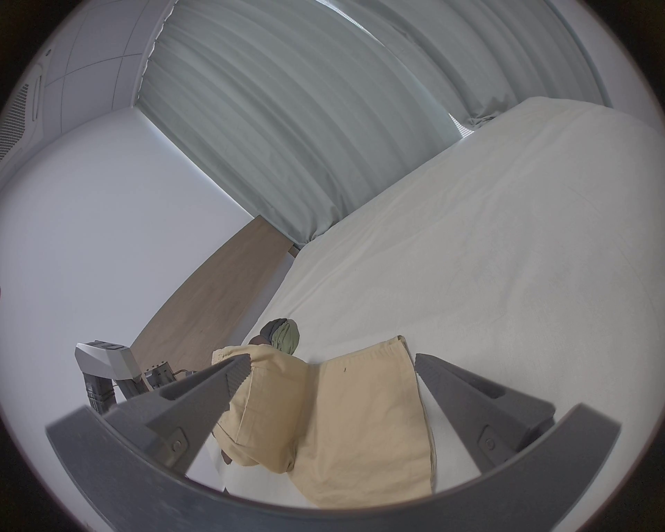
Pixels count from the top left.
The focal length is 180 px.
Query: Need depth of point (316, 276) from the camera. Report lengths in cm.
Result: 82.1 cm.
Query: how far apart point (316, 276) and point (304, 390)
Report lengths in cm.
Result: 53.1 cm.
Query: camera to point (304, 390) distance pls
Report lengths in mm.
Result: 339 mm.
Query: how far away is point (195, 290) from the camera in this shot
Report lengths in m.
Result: 0.883 m.
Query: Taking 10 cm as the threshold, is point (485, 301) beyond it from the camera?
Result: Yes.
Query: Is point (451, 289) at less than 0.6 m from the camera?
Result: Yes.
